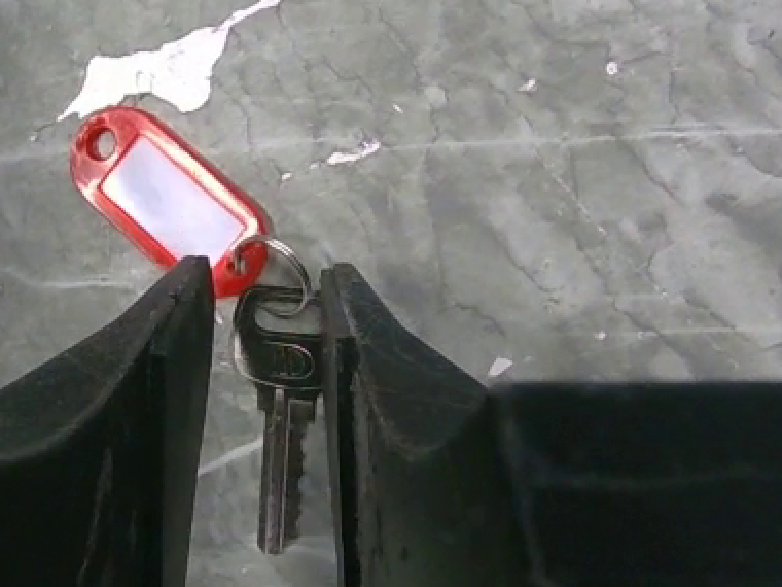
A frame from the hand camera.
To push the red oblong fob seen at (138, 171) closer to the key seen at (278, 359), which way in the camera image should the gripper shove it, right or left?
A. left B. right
B
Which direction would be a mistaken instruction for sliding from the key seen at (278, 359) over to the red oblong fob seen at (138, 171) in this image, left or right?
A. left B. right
B
